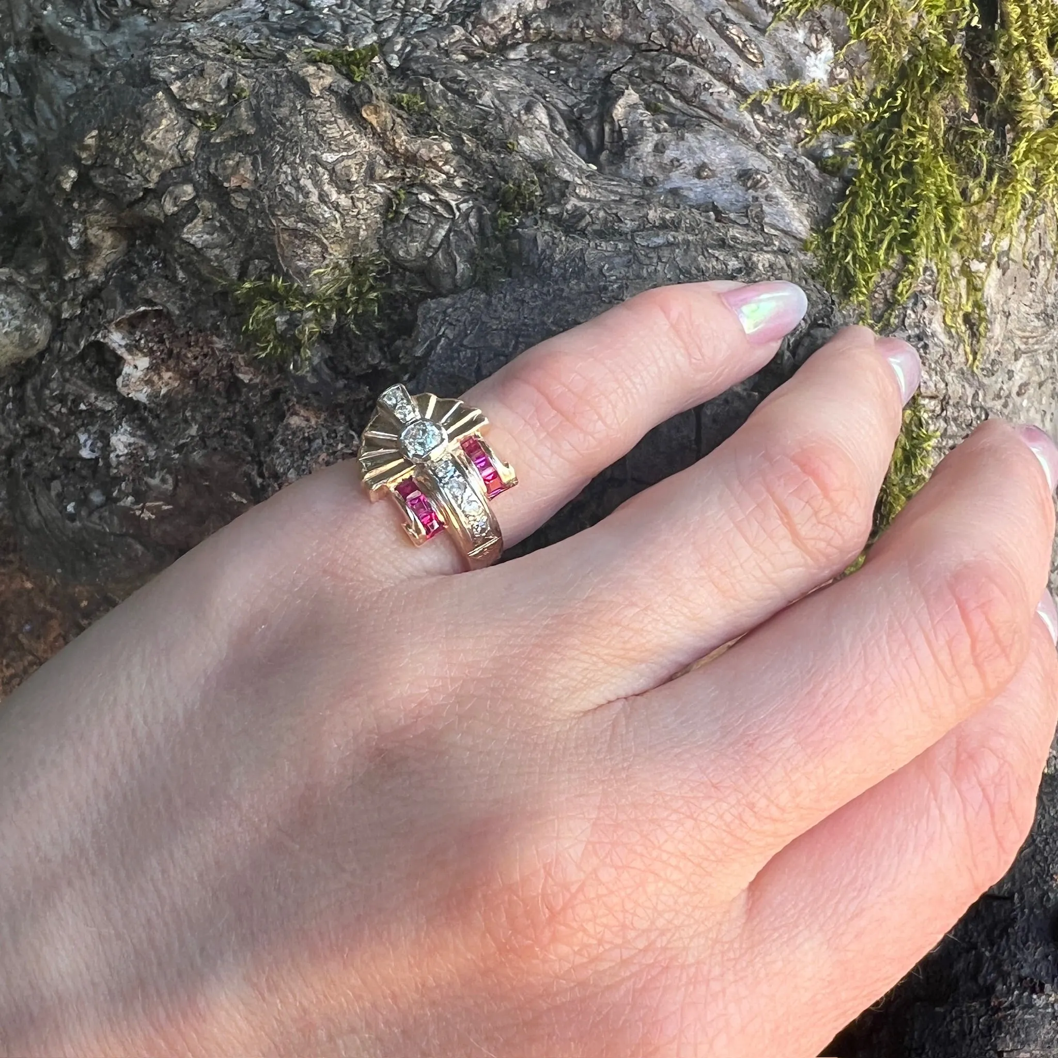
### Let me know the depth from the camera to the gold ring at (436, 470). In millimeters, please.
174 millimetres or so.

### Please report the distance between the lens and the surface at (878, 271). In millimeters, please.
204 millimetres from the camera.

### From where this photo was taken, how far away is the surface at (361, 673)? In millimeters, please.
It's 172 millimetres away.

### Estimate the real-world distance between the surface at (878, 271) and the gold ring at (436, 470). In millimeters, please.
It's about 71 millimetres.

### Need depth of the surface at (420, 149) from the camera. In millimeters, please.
The camera is 201 millimetres from the surface at (420, 149).

